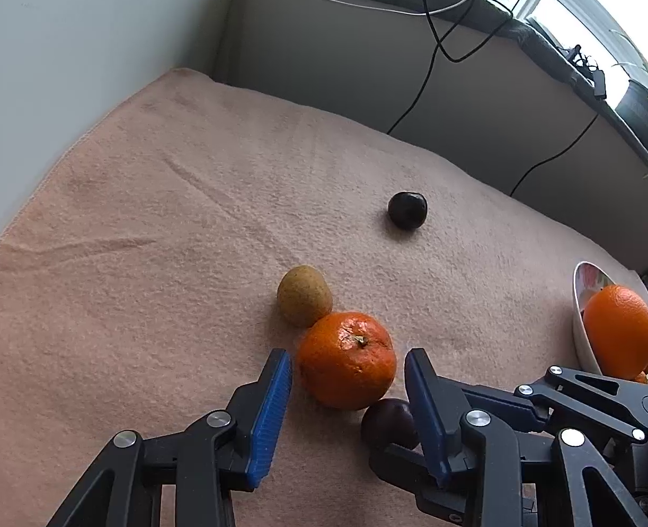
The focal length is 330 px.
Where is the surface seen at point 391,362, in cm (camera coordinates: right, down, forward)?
(2.6, 3.9, 12.2)

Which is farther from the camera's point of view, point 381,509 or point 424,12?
point 424,12

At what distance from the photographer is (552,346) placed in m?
0.20

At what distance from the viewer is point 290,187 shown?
20.4cm

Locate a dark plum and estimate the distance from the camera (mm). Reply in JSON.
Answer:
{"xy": [388, 422], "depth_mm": 114}

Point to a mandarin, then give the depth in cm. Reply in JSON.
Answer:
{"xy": [347, 359], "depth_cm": 11.4}

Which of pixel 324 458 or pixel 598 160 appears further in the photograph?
pixel 598 160

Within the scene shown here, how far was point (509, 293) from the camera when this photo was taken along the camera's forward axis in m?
0.22

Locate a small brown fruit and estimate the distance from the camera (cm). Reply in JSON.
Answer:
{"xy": [303, 295], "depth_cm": 13.8}

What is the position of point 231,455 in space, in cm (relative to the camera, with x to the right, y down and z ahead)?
(-2.4, 4.7, 6.8)

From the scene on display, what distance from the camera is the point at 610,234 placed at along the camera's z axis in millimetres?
517

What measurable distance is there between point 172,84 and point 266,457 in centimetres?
29.0

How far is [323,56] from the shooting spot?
14.09 inches

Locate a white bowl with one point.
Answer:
(580, 302)

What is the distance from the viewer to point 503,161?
0.43m

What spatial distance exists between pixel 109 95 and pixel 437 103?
0.38 meters

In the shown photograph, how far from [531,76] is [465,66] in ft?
0.34

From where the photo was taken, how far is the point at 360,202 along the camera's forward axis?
219 millimetres

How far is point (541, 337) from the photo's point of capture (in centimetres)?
20.3

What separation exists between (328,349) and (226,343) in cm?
4.6

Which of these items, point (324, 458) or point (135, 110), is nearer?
point (324, 458)

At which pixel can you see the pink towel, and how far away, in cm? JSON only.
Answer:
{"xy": [143, 239], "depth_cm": 14.6}
